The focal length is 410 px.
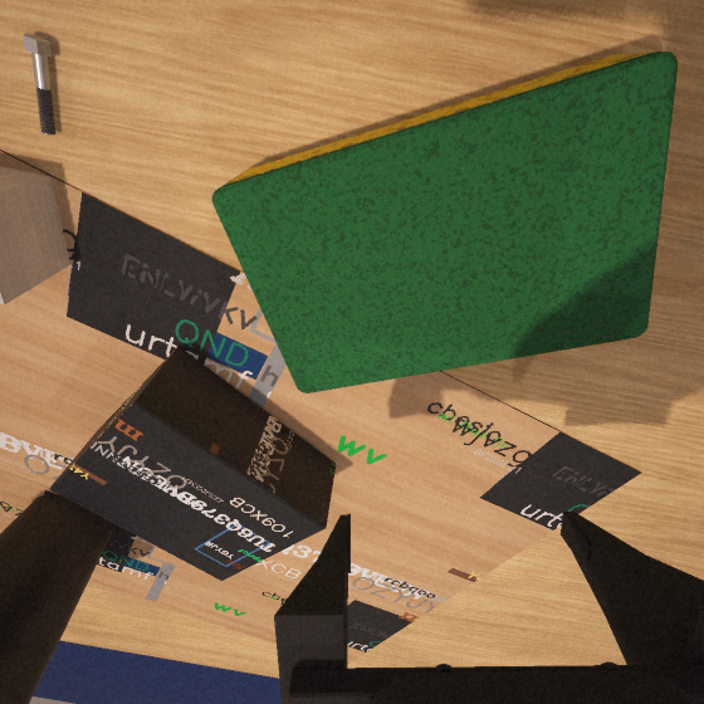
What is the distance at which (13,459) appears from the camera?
0.778 ft

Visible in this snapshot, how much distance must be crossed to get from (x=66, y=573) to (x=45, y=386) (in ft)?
0.357

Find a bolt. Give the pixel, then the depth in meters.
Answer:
(42, 78), 0.123 meters

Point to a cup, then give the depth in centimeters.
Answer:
(43, 586), 21.5 centimeters

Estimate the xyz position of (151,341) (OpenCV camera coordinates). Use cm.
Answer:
(-8.7, -0.5, 18.0)

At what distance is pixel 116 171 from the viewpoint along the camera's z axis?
14.1 centimetres

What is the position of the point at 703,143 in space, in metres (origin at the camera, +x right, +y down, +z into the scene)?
(0.103, -0.061, 0.121)

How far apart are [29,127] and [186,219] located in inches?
2.15

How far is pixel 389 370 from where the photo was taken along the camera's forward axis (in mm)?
142

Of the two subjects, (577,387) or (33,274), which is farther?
(577,387)

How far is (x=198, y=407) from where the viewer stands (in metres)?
0.168

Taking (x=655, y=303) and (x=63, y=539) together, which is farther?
(x=63, y=539)

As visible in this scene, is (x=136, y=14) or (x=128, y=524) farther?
(x=128, y=524)

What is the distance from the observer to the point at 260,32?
0.379 ft

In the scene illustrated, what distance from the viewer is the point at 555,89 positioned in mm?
93

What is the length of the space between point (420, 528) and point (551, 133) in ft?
0.686

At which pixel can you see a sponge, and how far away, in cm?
(464, 229), 11.2 cm

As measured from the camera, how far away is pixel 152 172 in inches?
5.51

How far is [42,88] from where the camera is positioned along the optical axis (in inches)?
4.89

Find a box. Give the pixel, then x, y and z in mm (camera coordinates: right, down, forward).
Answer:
(201, 472), at (-61, 49, 167)

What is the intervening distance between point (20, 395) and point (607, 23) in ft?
0.901
